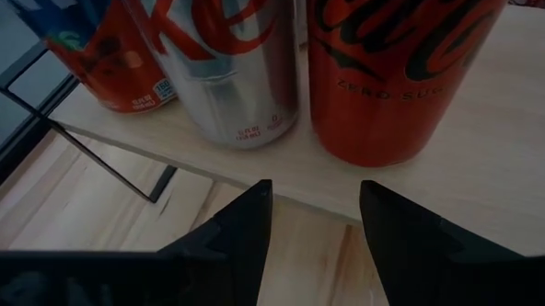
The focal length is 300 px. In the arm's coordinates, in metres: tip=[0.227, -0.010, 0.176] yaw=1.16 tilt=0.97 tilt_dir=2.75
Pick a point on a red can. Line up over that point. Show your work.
Red can: pixel (400, 26)
Going straight down, the gripper lands at: (311, 288)
Error right in the picture ≈ 0.022 m
Error up in the picture ≈ 0.024 m
Picture right, in the arm's axes = (cos(yaw), sin(yaw)) = (cos(1.16), sin(1.16)) = (0.399, 0.917)
Picture up, in the arm's axes = (-sin(yaw), cos(yaw)) = (-0.917, 0.399)
Move = error right × picture right + error up × picture up = 0.022 × (0.399, 0.917) + 0.024 × (-0.917, 0.399) = (-0.013, 0.030) m
Goal = tip + move = (0.227, -0.010) + (-0.013, 0.030) = (0.214, 0.020) m
Length of the move = √((-0.013)² + 0.030²) = 0.033 m
Lined up already (within 0.02 m)? 0.033 ≥ 0.02, so no
